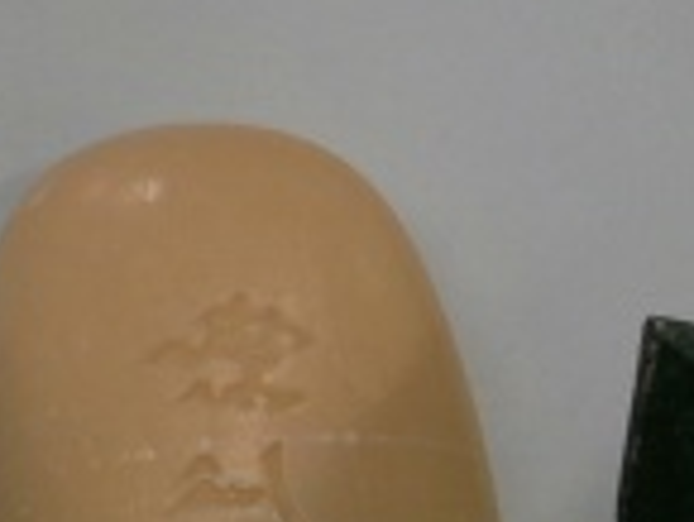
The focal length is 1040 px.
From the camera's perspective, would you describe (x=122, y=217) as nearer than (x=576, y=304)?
Yes

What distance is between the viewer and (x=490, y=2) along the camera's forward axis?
17.9cm

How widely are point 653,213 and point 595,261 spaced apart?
0.013 meters

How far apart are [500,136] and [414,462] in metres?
0.071

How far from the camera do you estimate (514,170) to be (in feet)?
0.537

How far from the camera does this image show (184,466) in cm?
10.3

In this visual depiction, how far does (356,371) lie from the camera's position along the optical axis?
0.368 ft

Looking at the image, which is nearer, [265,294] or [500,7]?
[265,294]

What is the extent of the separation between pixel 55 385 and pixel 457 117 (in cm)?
8.2

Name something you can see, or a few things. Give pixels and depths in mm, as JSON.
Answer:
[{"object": "soap bar", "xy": [251, 495], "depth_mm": 102}]

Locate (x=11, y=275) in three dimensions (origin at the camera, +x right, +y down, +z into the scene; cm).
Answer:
(-3.9, 0.2, 11.8)

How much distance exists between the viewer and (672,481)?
95mm

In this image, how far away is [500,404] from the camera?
14.5 cm

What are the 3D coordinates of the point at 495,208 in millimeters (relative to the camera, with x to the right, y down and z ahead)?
(21, -7, 160)

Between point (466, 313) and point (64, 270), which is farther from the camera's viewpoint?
point (466, 313)

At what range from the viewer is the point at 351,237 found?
0.406 ft

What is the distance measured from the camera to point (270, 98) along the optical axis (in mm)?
161

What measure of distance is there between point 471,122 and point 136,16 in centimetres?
5.4
